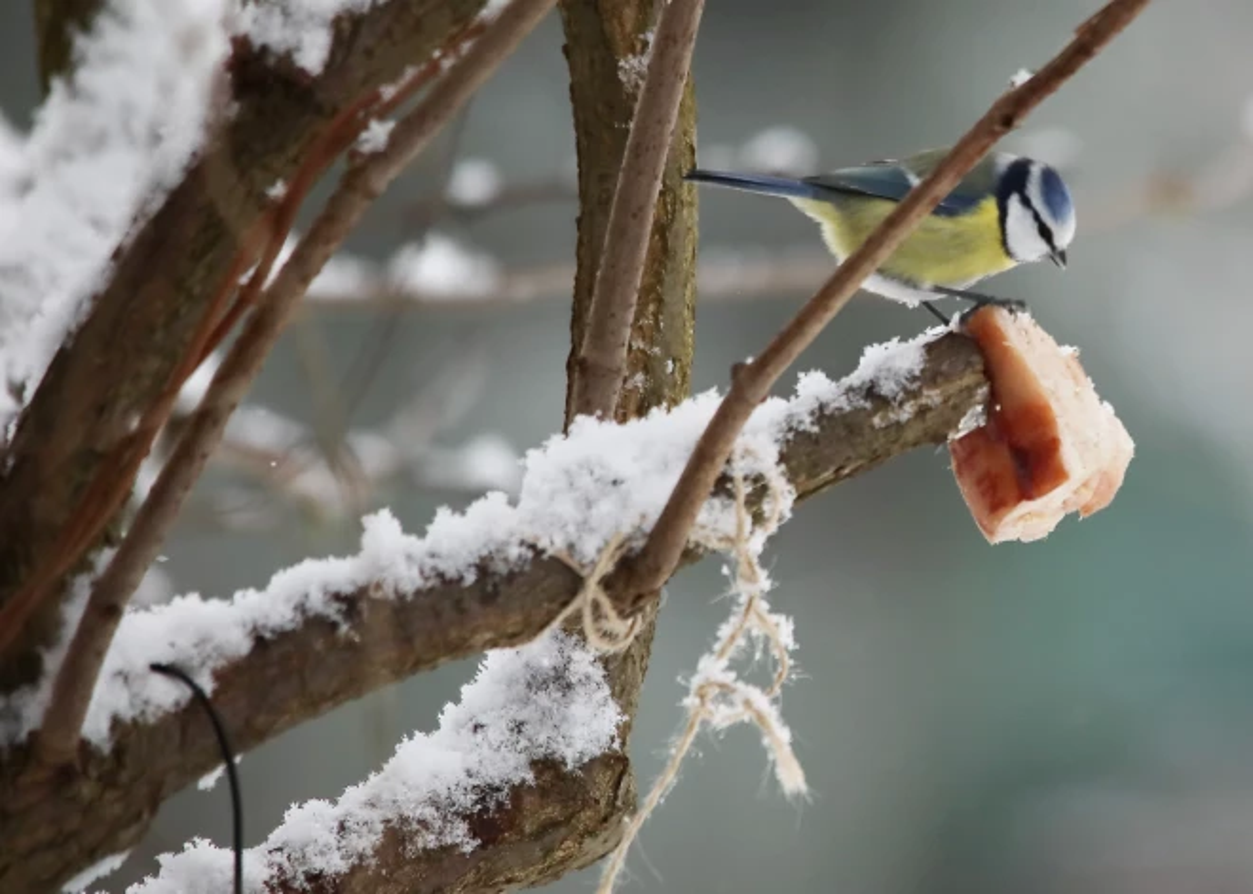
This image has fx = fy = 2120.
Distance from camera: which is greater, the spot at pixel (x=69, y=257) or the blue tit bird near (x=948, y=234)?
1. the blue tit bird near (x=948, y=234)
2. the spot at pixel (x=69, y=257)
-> 1
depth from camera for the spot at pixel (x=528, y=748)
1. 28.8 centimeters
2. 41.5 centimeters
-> 2
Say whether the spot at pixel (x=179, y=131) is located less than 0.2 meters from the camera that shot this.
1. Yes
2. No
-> 2
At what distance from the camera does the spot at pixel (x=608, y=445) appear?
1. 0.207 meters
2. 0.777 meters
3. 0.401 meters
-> 3
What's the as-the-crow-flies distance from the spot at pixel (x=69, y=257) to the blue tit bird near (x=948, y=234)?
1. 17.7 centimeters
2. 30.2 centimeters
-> 2
